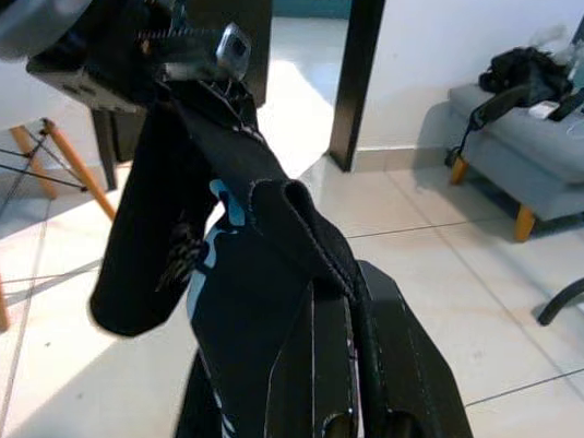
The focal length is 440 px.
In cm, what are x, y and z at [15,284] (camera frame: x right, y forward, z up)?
(-60.4, 98.0, -14.3)

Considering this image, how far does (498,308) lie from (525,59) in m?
0.711

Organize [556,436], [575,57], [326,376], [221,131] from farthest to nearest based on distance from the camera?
[575,57] → [556,436] → [221,131] → [326,376]

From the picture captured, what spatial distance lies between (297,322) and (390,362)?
0.018m

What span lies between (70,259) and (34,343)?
0.224 m

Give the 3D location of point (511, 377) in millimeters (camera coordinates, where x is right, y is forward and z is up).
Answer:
(455, 887, -328)

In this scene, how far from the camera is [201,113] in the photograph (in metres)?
0.153

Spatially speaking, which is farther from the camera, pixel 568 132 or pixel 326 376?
pixel 568 132

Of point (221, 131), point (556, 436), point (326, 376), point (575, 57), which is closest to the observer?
point (326, 376)

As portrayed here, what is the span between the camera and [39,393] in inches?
32.22

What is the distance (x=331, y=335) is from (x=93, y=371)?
0.914 metres

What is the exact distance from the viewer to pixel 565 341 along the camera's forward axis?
3.183 ft

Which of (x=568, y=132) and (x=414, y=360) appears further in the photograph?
(x=568, y=132)

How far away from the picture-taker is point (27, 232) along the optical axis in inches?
43.48

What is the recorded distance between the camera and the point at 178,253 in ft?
0.695

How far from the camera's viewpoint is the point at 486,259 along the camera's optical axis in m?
1.177

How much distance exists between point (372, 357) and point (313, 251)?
2.7cm

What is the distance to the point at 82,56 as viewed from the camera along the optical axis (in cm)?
14.8

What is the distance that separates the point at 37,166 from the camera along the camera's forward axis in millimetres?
1182

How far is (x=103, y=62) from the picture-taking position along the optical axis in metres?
0.152

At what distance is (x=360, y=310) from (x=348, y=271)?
13 mm

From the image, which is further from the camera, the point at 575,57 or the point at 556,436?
the point at 575,57

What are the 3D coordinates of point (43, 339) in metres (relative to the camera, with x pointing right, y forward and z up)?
(-0.496, 0.892, -0.240)
